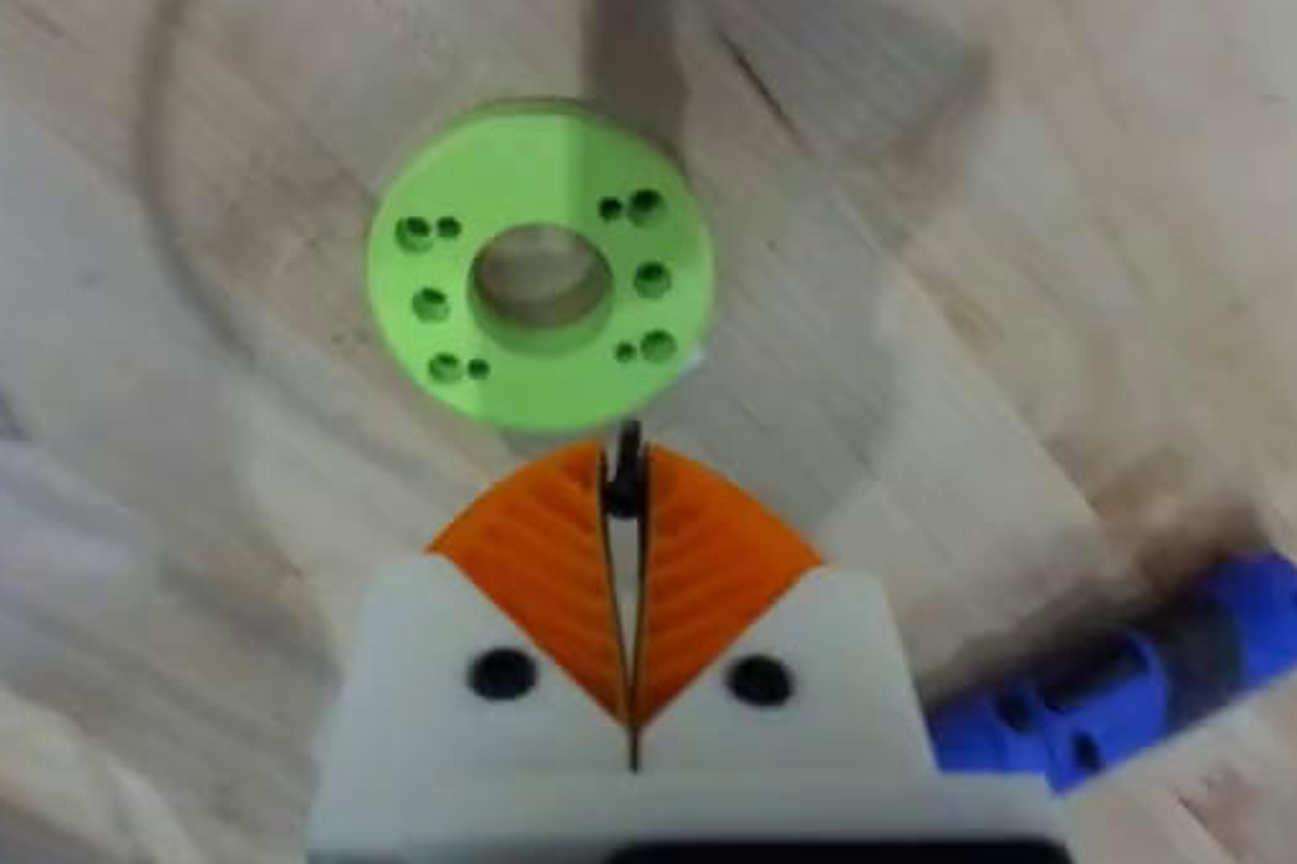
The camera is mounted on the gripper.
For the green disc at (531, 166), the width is 87 mm.
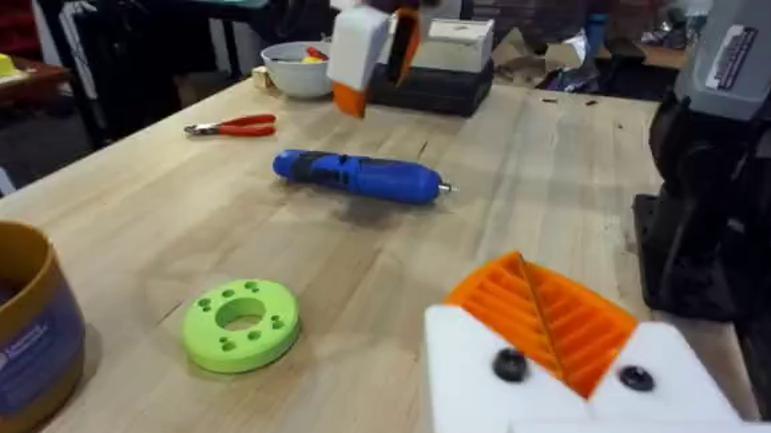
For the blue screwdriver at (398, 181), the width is 44 mm.
